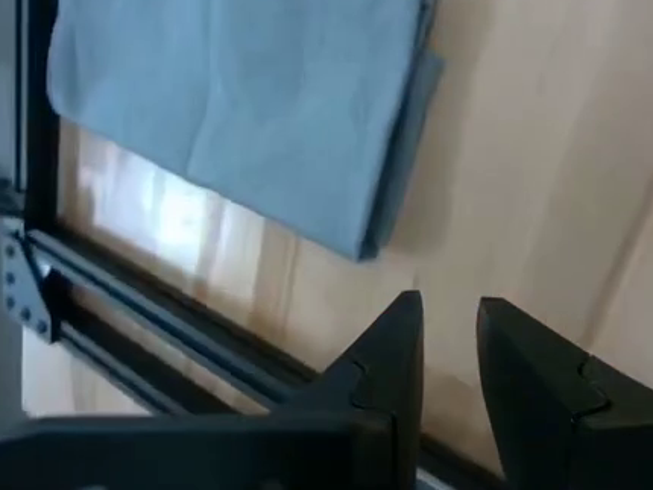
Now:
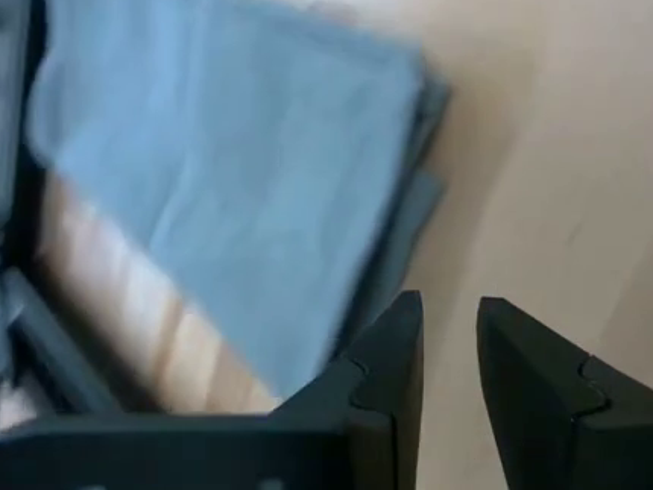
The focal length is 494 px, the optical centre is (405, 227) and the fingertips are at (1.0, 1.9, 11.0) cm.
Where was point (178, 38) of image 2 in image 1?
out of view
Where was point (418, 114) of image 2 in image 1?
[422, 5]
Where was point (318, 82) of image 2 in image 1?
out of view
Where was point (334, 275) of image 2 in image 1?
[364, 159]
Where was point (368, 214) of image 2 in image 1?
[388, 99]
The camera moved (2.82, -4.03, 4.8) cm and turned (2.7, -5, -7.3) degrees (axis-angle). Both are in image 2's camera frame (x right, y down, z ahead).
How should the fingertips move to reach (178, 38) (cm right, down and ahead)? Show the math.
Match in image 1: out of view, so can't triangulate
Depth ~ 20.4 cm
Right of the camera ~ -9.5 cm
Down from the camera ~ -7.9 cm
Offset = (right, down, depth) - fingertips = (-9.5, -7.9, 20.4) - (1.0, 1.9, 11.0) = (-10.5, -9.8, 9.4) cm
Between the fingers? no
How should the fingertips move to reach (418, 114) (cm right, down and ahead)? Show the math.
Match in image 1: (422, 5)
Lens distortion: small
Without the rotation = (422, 5) rotated by (-2.7, 5, 7.3) degrees = (491, 37)
Disparity in y = 37 - 114 = -77 px
Pixels from centre = 37 - 227 = -190 px
Depth = (focal length * move down - pixels from centre * move ahead) / disparity = (494 * (-4.03) - (-190) * 4.8) / (-77) = (-1990.82 - (-912)) / (-77) = -1078.82 / (-77) = 14.0 cm
Right of the camera = (x - centre x) * depth / focal length = (418 - 405) * 14.0 / 494 = 0.4 cm
Down from the camera = (y - centre y) * depth / focal length = (114 - 227) * 14.0 / 494 = -3.2 cm
Offset = (right, down, depth) - fingertips = (0.4, -3.2, 14.0) - (1.0, 1.9, 11.0) = (-0.6, -5.1, 3.0) cm
Between the fingers? no
